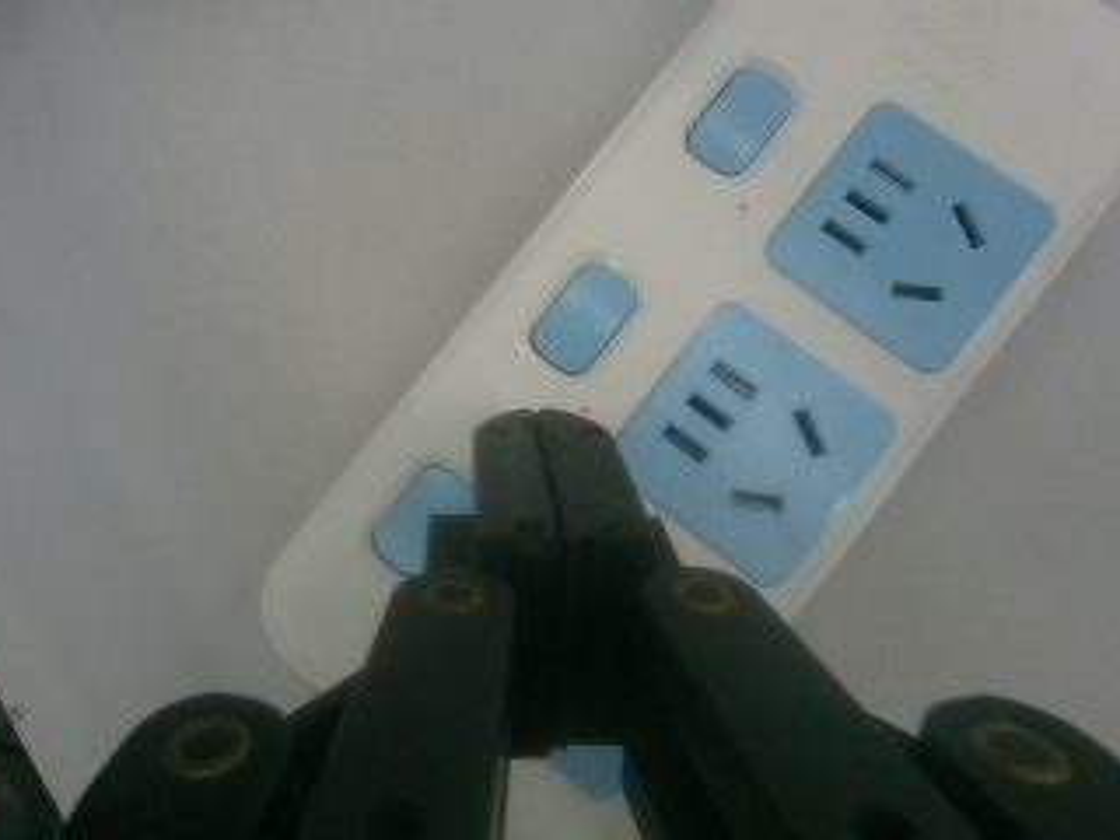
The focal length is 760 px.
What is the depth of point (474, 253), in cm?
15.7
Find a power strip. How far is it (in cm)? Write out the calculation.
Location: (848, 316)
Edges: (550, 214), (890, 484)
Span in pixels = √((890 − 550)² + (484 − 214)²) = 434 px
True span ≈ 6.9 cm
Depth = focal length × true span / span in pixels = 760 × 6.9 / 434 = 12.1 cm
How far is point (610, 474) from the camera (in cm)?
8.6
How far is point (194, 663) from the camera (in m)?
0.154
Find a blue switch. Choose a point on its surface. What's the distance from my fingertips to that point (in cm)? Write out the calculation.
Where the fingertips would meet: at (527, 464), depth ≈ 11.2 cm
Blue switch: at (582, 316), depth ≈ 12.4 cm
Ahead = object depth − fingertip depth = 12.4 − 11.2 = 1.2 cm
Right of the fingertips ≈ 1.0 cm
Down from the fingertips ≈ -2.3 cm
Distance = √(ahead² + right² + down²) = √(1.2² + 1.0² + (-2.3)²) = 2.8 cm
